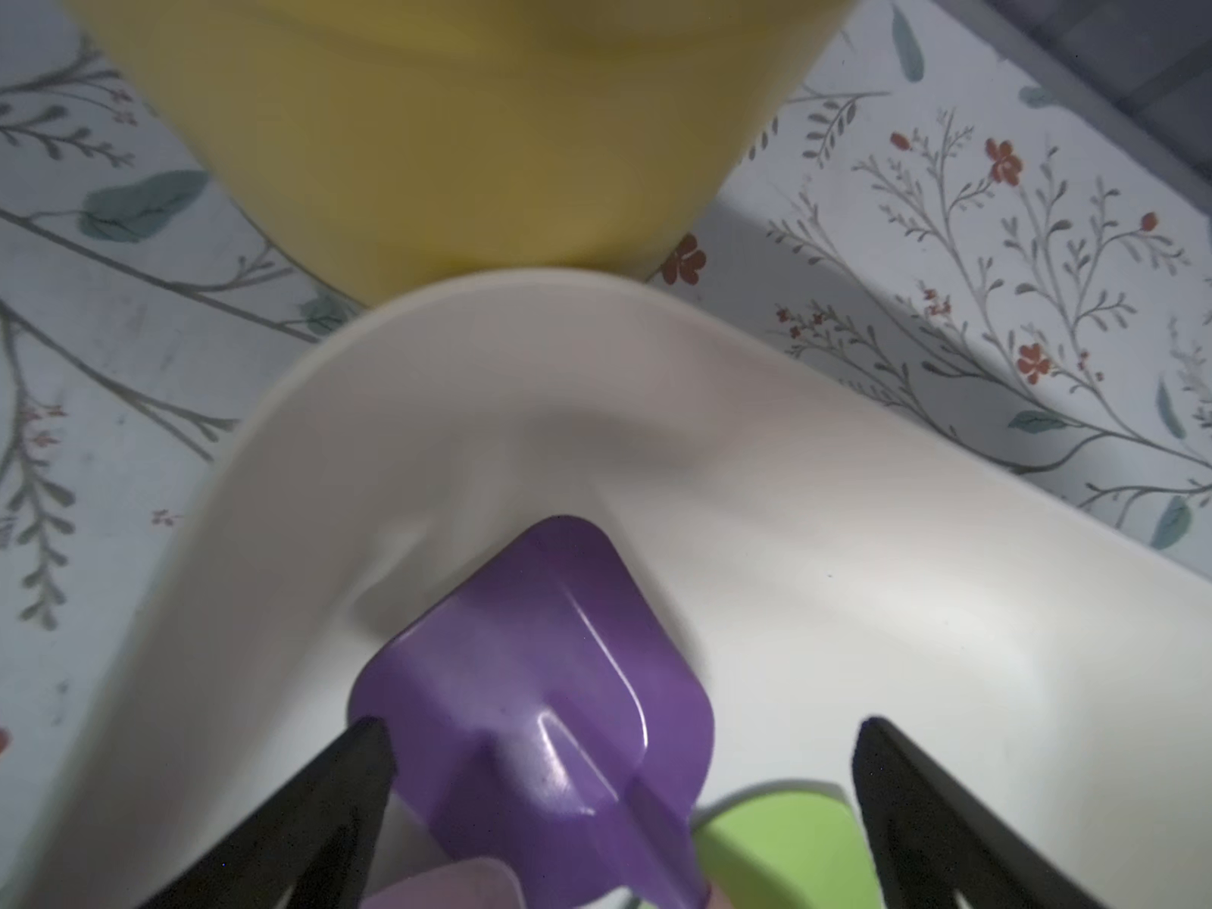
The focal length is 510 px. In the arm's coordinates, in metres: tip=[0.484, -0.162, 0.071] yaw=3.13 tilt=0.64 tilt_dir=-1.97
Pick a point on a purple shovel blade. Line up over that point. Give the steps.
Purple shovel blade: at (537, 695)
Going straight down, the gripper lands at: (578, 679)
Error right in the image ≈ -0.011 m
Error up in the image ≈ -0.004 m
Image right, in the arm's axes = (cos(yaw), sin(yaw)) = (cos(3.13), sin(3.13)) = (-1.000, 0.012)
Image up, in the arm's axes = (-sin(yaw), cos(yaw)) = (-0.012, -1.000)
Move = error right × image right + error up × image up = -0.011 × (-1.000, 0.012) + (-0.004) × (-0.012, -1.000) = (0.011, 0.004) m
Goal = tip + move = (0.484, -0.162) + (0.011, 0.004) = (0.495, -0.158) m
Distance to move = √(0.011² + 0.004²) = 0.012 m
Already lined up (within 0.02 m)? 0.012 < 0.02, so yes
